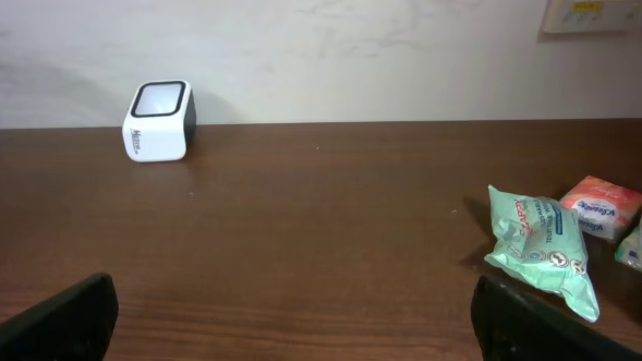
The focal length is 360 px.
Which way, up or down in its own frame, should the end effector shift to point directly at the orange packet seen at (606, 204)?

Down.

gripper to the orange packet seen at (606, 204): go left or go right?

Right.

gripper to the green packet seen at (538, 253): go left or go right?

Right.

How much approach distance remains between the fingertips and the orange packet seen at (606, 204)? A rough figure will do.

Approximately 23 centimetres.

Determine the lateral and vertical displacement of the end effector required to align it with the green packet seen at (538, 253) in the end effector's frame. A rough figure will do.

20 centimetres to the right and 11 centimetres down.

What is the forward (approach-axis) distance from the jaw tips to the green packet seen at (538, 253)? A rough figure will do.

Approximately 16 centimetres.

